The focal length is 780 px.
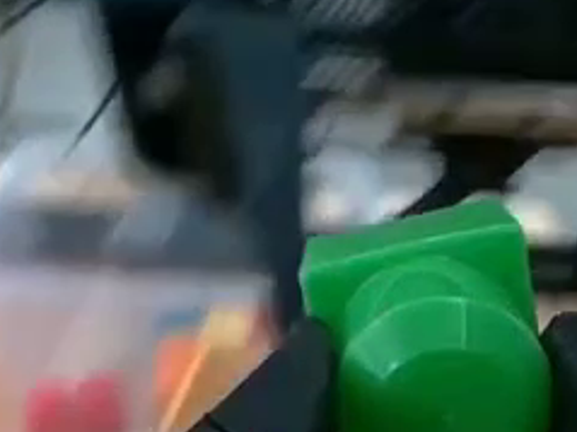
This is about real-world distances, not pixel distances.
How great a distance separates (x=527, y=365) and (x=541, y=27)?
11.2 centimetres

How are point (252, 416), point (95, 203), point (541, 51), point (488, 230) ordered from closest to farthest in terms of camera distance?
1. point (252, 416)
2. point (488, 230)
3. point (541, 51)
4. point (95, 203)

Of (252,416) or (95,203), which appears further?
(95,203)

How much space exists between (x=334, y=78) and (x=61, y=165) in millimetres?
461

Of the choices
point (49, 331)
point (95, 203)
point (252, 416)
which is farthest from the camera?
point (95, 203)

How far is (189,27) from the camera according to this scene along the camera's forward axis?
16.7 cm

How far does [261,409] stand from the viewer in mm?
77

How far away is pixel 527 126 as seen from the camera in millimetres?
179

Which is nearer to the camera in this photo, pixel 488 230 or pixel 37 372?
pixel 488 230

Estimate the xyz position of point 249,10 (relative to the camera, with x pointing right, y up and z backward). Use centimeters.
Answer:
(-0.8, 4.4, -16.8)

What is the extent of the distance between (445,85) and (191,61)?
58 mm

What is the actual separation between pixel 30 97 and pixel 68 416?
298.1 centimetres

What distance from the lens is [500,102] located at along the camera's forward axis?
0.177m

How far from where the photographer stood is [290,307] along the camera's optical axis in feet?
0.470

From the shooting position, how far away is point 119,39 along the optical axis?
0.180 meters

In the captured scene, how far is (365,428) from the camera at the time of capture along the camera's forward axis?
0.089m

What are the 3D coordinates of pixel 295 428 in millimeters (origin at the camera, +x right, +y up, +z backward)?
(1, -20, -73)

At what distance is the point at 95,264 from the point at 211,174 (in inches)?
20.04

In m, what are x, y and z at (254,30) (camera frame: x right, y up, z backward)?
(-0.007, 0.039, -0.164)

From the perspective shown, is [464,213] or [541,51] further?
[541,51]

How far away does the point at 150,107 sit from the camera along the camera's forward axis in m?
0.193

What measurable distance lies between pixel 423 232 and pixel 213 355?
421 mm

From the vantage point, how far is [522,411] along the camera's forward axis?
86 millimetres
